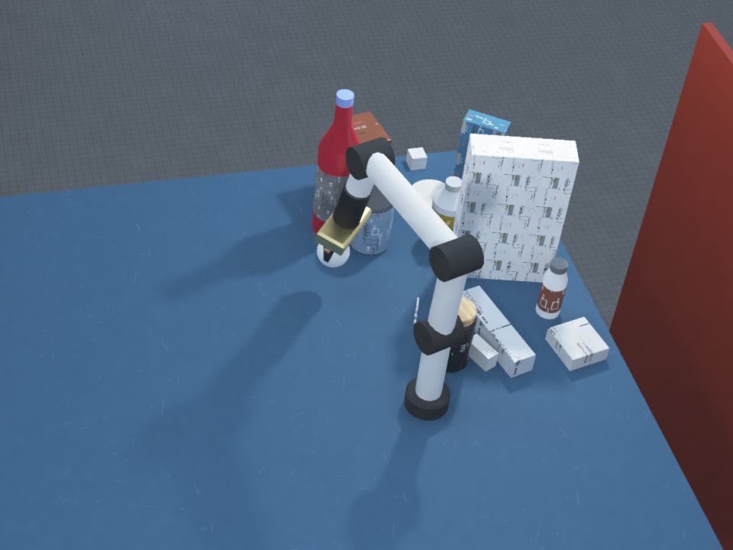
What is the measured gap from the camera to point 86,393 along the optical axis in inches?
89.60

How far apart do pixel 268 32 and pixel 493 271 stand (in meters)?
2.25

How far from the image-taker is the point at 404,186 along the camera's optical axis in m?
2.19

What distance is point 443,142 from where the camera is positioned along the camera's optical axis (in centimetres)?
424.8

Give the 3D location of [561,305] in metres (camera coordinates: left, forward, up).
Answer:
(-0.347, 2.520, -0.054)

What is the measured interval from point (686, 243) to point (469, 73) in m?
1.71

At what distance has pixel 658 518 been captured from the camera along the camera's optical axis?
219.9 cm

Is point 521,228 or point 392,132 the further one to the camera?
point 392,132

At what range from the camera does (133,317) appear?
2404mm

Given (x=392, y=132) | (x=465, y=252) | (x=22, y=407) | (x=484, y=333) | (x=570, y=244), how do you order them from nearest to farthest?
(x=465, y=252), (x=22, y=407), (x=484, y=333), (x=570, y=244), (x=392, y=132)

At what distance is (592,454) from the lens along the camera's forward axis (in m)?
2.28

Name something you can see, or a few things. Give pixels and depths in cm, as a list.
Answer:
- bottle (334, 160): 246.0 cm

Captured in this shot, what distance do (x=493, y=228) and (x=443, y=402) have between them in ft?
1.16

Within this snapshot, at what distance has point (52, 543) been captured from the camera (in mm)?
2066

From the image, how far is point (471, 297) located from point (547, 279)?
135mm

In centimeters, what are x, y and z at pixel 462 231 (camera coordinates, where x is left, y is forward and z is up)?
(-16.7, 247.1, 7.5)

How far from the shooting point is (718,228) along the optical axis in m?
2.80

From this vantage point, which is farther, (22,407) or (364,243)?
(364,243)
